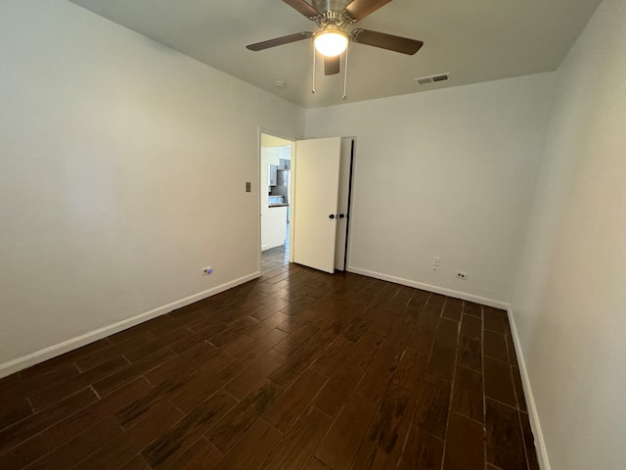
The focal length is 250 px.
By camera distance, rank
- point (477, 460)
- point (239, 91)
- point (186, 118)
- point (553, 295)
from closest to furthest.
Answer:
point (477, 460) → point (553, 295) → point (186, 118) → point (239, 91)

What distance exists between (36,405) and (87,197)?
55.3 inches

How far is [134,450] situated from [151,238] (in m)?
1.66

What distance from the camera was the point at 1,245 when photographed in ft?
5.31

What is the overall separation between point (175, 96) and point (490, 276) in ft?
12.8

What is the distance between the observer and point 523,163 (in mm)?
2621

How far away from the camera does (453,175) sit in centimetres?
301

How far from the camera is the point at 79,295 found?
1.99 m

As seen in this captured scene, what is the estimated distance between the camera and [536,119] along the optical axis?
8.25 ft

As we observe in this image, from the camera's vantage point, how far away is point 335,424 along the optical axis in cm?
146

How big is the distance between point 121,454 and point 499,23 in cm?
351

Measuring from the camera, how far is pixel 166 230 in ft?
8.11

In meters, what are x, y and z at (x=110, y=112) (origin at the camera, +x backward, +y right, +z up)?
(-1.97, -1.62, 0.98)

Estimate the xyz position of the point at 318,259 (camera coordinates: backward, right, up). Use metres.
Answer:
(-4.00, 0.09, -0.40)

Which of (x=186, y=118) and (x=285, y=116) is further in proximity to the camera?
(x=285, y=116)

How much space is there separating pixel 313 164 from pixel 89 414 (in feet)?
11.4

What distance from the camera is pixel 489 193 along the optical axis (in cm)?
282

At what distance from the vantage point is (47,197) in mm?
1759

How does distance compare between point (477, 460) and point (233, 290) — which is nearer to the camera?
point (477, 460)

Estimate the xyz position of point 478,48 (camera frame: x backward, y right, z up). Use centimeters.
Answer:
(-207, 139, 156)

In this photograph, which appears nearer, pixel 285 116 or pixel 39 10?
pixel 39 10

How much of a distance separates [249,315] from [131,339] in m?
1.02

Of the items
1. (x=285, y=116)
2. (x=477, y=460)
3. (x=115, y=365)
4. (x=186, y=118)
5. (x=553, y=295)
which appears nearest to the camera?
(x=477, y=460)
